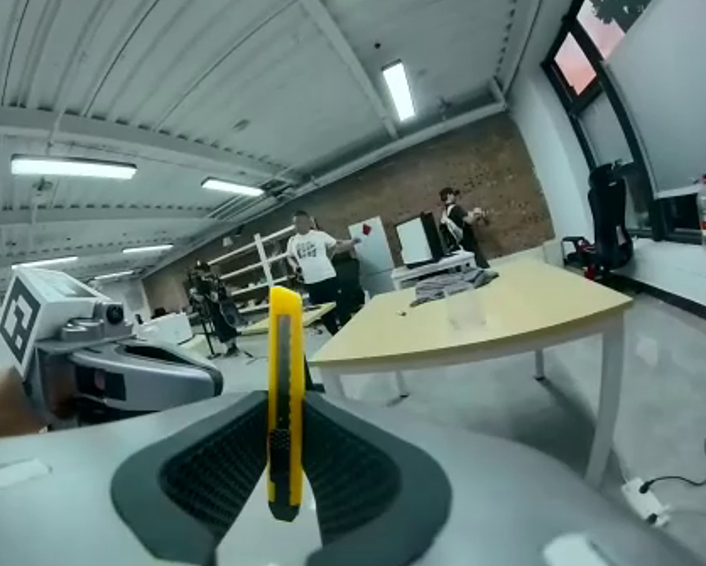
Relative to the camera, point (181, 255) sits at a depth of 15.7ft.
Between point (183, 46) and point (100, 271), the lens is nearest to point (183, 46).
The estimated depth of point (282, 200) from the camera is 16.2ft.
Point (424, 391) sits 6.1ft from the camera.
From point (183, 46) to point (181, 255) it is 15.1ft.
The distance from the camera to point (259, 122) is 8.5ft.
